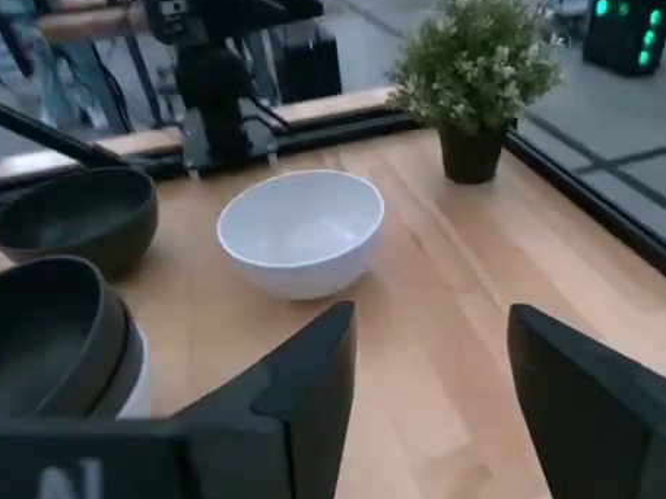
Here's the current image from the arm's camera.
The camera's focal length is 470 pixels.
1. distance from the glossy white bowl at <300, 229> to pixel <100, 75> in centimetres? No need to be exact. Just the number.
159
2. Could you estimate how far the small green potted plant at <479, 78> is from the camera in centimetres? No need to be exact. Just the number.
46
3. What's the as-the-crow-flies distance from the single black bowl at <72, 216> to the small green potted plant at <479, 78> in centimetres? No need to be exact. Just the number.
45
